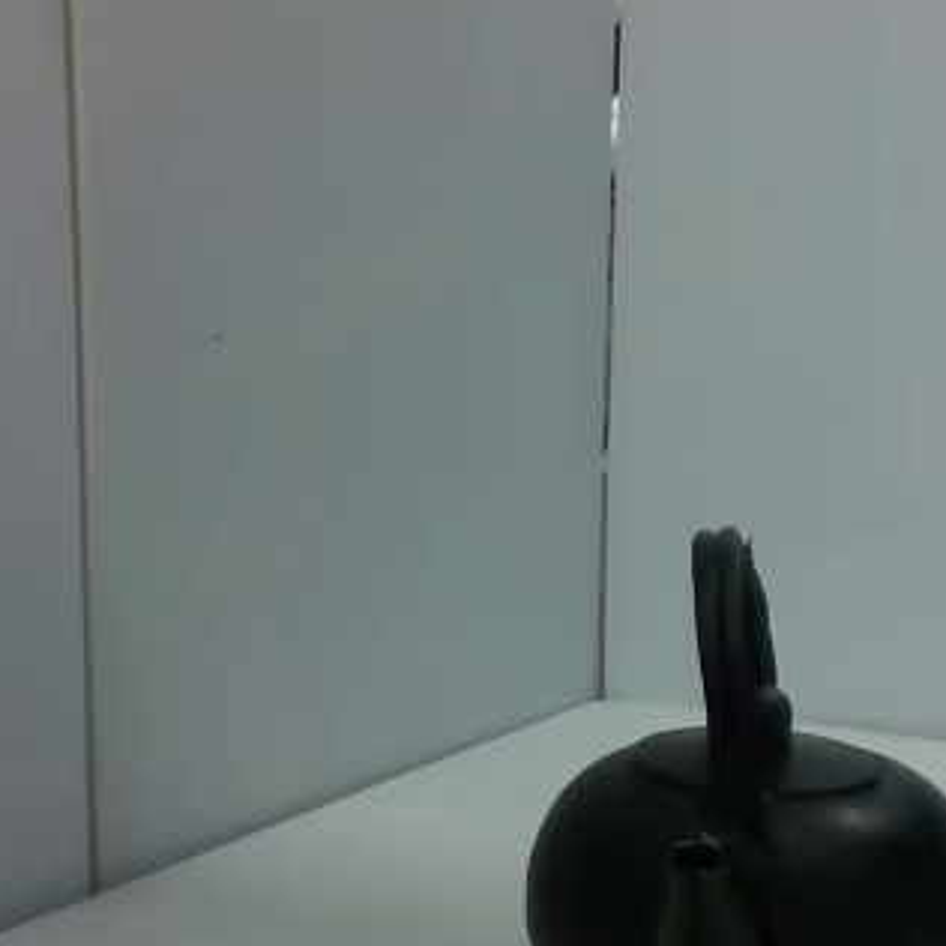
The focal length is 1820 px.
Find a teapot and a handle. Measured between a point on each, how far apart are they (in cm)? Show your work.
Teapot: pixel (761, 920), depth ≈ 47.9 cm
Handle: pixel (731, 651), depth ≈ 49.0 cm
Offset in the image plane ≈ 7.1 cm
Depth offset = 49.0 − 47.9 = 1.1 cm
Total distance = √(offset in the image plane² + depth offset²) = √(7.1² + 1.1²) = 7.2 cm
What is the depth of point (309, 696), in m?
0.80
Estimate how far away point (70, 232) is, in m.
0.66
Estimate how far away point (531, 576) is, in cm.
94.6
